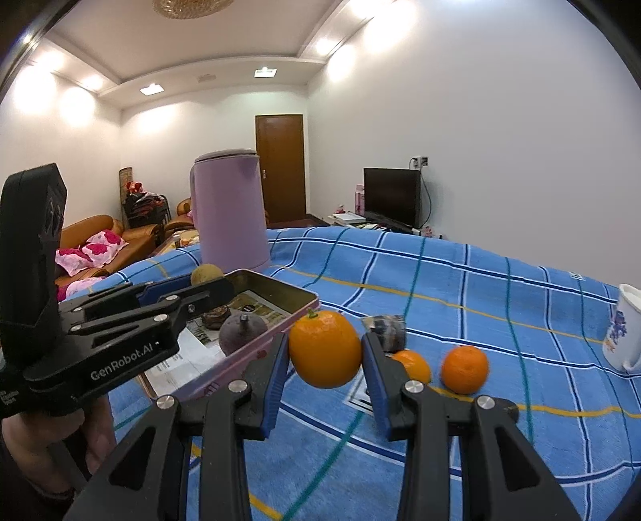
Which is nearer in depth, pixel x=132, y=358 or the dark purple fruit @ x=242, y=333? pixel x=132, y=358
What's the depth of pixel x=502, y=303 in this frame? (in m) about 0.30 metres
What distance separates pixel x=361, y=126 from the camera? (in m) about 2.33 metres
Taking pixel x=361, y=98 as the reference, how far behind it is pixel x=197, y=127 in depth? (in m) about 1.12 metres
